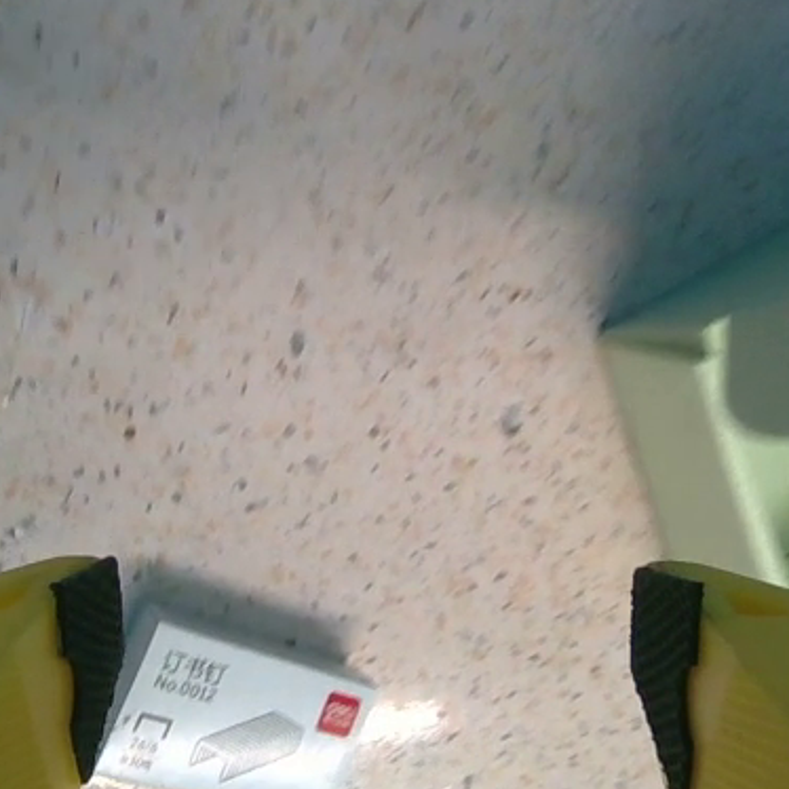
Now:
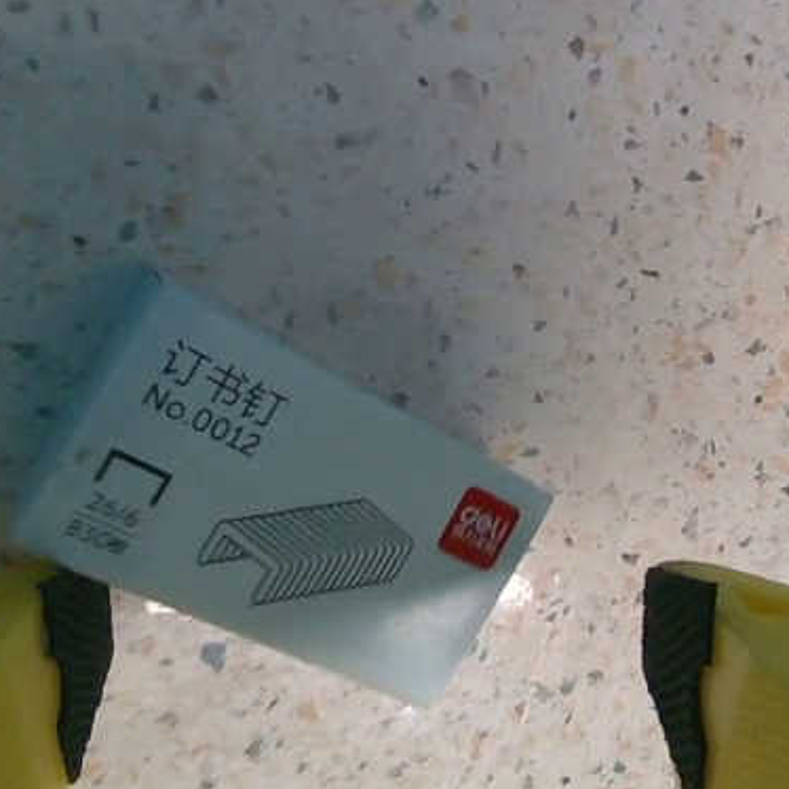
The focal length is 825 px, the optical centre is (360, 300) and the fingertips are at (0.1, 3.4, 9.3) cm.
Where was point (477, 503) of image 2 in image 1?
[336, 700]
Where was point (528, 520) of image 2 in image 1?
[367, 704]
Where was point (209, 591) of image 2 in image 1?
[197, 779]
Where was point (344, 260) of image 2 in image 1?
[254, 571]
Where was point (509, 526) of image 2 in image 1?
[356, 709]
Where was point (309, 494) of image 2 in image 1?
[244, 714]
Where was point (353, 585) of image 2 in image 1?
[273, 760]
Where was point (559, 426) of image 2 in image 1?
[386, 641]
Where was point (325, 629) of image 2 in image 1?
out of view
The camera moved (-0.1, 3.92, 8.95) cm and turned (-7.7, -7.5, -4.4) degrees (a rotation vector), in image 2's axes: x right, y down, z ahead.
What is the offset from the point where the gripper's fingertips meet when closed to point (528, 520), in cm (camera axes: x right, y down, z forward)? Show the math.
In image 1: (367, 704)
Lens distortion: small
With the camera's turn undone = (367, 704) rotated by (7.7, 7.5, 4.4) degrees = (447, 580)
Disparity in x = 447 − 528 = -81 px
Pixels from centre = 447 − 360 = 87 px
Depth = (focal length × move right − pixels from centre × move ahead) / disparity = (825 × (-0.1) − 87 × 8.95) / (-81) = (-82.5 − 778.65) / (-81) = -861.15 / (-81) = 10.6 cm
Right of the camera = (x − centre x) × depth / focal length = (528 − 360) × 10.6 / 825 = 2.2 cm
Down from the camera = (y − centre y) × depth / focal length = (520 − 300) × 10.6 / 825 = 2.8 cm
From the fingertips = (right, down, depth) − fingertips = (2.2, 2.8, 10.6) − (0.1, 3.4, 9.3) = (2.1, -0.6, 1.3) cm
Between the fingers? maybe
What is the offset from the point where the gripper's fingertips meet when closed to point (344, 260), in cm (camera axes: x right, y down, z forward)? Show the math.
In image 1: (254, 571)
Lens distortion: small
With the camera's turn undone = (254, 571) rotated by (7.7, 7.5, 4.4) degrees = (349, 446)
Disparity in y = 446 − 260 = 186 px
Pixels from centre = 446 − 300 = 146 px
Depth = (focal length × move down − pixels from centre × move ahead) / disparity = (825 × 3.92 − 146 × 8.95) / 186 = (3234 − 1306.7) / 186 = 1927.3 / 186 = 10.4 cm
Right of the camera = (x − centre x) × depth / focal length = (344 − 360) × 10.4 / 825 = -0.2 cm
Down from the camera = (y − centre y) × depth / focal length = (260 − 300) × 10.4 / 825 = -0.5 cm
From the fingertips = (right, down, depth) − fingertips = (-0.2, -0.5, 10.4) − (0.1, 3.4, 9.3) = (-0.3, -3.9, 1.1) cm
Between the fingers? no
